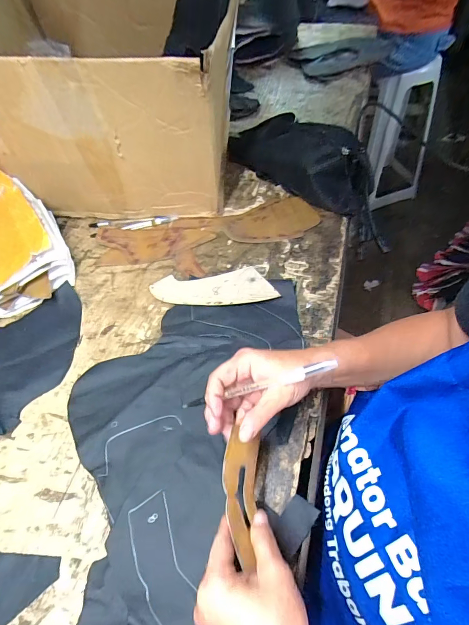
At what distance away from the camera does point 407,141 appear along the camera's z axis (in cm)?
194.2

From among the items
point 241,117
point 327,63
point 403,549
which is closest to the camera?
point 403,549

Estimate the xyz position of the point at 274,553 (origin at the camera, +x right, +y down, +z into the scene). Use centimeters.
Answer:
(3.0, 18.1, 23.1)

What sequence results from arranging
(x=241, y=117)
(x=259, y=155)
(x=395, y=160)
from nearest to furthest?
(x=259, y=155) < (x=241, y=117) < (x=395, y=160)

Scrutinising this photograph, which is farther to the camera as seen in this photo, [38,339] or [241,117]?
[241,117]

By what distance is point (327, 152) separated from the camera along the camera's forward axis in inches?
22.52

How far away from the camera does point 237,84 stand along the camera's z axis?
3.007 ft

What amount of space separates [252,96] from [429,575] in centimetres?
98.1

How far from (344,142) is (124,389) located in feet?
1.68

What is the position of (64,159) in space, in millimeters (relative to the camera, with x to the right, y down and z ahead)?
(-244, -217, 528)

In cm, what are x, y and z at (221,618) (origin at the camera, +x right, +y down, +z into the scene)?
(-0.8, 19.8, 19.6)

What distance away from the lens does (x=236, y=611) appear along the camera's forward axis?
0.20 meters

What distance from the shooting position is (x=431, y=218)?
65.82 inches

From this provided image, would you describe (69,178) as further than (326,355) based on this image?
Yes

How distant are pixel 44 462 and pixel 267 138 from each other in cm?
63.8

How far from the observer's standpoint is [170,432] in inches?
14.85

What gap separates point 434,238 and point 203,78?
5.198 feet

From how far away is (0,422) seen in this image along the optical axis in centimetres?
39.0

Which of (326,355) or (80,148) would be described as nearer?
(326,355)

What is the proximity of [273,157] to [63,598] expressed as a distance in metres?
0.70

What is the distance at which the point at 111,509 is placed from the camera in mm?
329

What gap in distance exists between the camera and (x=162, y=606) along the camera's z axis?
27.1 centimetres

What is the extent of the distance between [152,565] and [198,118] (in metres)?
0.53
